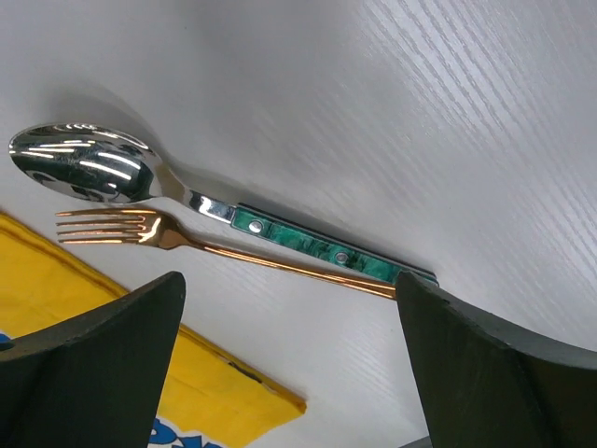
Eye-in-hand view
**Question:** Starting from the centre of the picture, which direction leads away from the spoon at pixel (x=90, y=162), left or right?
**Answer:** Right.

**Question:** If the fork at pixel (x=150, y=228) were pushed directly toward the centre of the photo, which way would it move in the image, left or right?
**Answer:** Right.

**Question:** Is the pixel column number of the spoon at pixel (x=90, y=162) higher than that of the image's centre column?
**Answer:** No.

